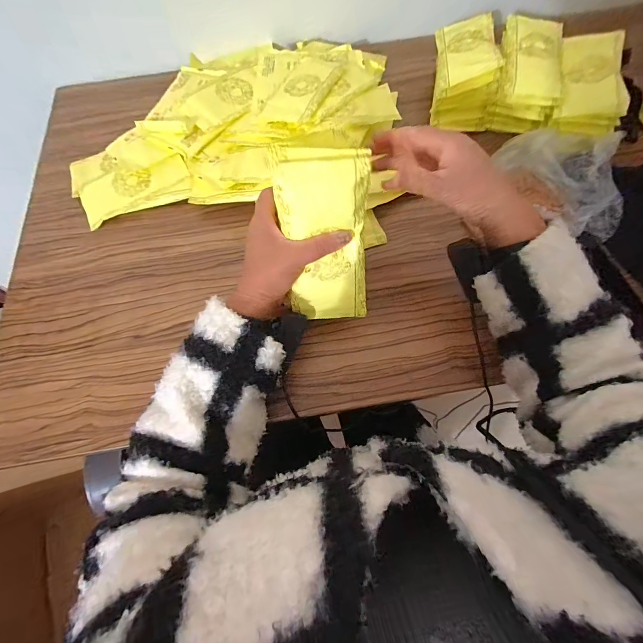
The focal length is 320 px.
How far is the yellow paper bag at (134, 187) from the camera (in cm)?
50.7
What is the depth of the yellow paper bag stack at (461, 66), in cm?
52.4
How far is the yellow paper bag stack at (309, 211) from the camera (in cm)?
33.5
